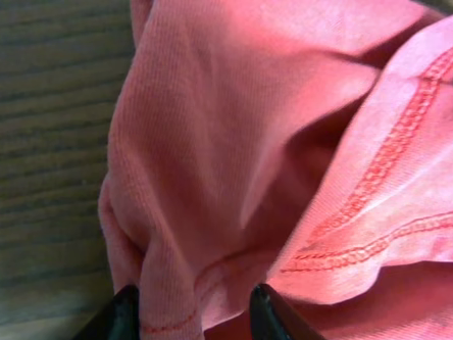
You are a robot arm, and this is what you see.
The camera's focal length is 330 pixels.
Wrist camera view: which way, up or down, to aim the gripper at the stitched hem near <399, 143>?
Needs to go up.
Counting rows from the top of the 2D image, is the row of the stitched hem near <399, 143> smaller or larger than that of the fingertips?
The row number is smaller for the stitched hem near <399, 143>.
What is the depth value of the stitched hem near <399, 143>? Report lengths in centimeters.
Its depth is about 9.2 cm.
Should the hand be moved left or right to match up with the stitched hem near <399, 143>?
Right, as far as I can tell.
